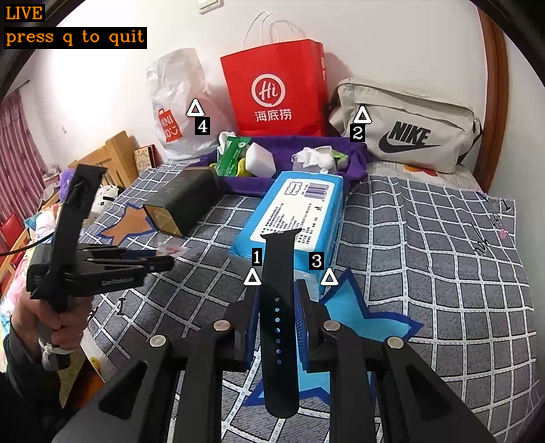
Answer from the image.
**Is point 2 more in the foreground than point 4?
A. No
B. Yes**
B.

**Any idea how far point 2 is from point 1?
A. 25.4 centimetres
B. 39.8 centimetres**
B.

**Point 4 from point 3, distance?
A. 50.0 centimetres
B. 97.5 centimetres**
A.

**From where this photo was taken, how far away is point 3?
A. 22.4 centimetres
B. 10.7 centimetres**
A.

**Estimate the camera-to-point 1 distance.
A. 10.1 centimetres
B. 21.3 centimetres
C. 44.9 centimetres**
B.

